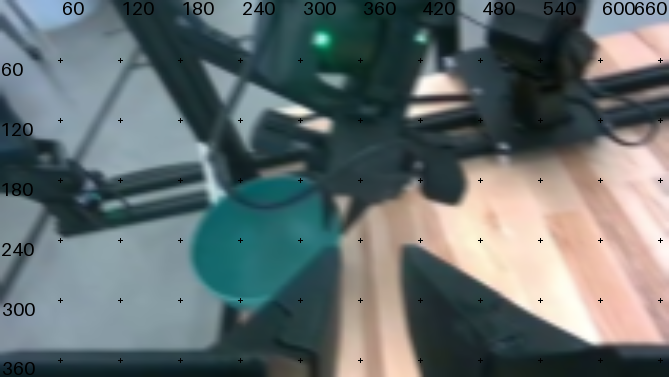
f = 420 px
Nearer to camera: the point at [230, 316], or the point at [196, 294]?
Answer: point at [230, 316]
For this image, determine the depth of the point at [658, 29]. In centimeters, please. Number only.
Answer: 56.7
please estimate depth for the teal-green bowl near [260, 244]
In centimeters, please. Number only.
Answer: 43.6
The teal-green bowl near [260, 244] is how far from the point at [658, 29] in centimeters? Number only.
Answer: 59.7
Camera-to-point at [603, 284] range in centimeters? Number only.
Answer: 36.6
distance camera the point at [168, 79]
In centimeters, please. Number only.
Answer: 40.2
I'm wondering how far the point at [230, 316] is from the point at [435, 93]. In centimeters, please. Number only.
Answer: 39.0
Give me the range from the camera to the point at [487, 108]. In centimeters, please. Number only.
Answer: 51.3
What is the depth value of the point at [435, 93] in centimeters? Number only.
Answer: 58.1
